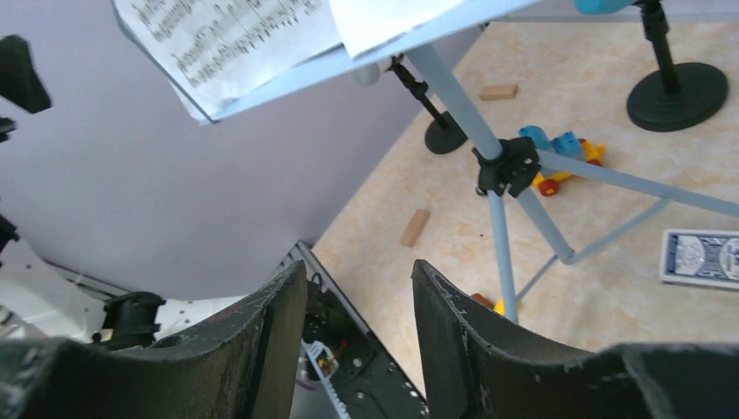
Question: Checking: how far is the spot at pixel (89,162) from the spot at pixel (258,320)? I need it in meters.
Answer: As the crow flies, the spot at pixel (89,162) to the spot at pixel (258,320) is 0.760 meters.

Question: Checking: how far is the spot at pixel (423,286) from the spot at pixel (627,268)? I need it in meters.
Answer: As the crow flies, the spot at pixel (423,286) to the spot at pixel (627,268) is 0.463 meters.

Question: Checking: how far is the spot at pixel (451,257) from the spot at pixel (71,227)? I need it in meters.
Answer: As the crow flies, the spot at pixel (451,257) to the spot at pixel (71,227) is 0.696 meters.

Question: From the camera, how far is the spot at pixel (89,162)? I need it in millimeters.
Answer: The spot at pixel (89,162) appears at a camera distance of 666 millimeters.

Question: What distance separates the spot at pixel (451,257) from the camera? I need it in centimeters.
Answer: The distance from the camera to the spot at pixel (451,257) is 64.2 centimeters.

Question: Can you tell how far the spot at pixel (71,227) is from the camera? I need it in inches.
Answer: The z-distance from the camera to the spot at pixel (71,227) is 27.2 inches.

